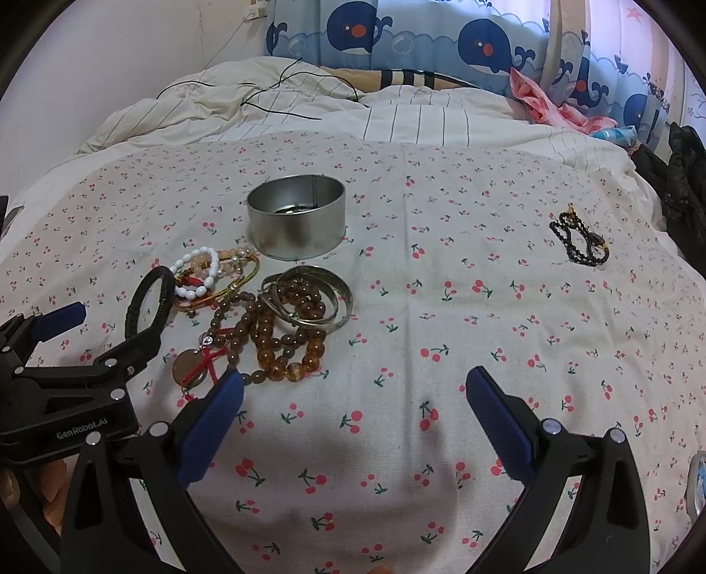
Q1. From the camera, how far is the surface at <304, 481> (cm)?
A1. 11.8 centimeters

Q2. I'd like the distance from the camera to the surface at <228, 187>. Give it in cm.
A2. 34.0 centimeters

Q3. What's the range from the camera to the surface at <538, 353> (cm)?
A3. 16.0 centimeters

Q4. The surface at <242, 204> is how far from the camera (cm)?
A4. 29.4 centimeters

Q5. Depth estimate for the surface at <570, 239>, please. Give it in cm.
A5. 25.4 centimeters

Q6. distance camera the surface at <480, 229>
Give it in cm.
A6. 26.1 centimeters

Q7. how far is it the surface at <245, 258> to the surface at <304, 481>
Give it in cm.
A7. 19.7 centimeters

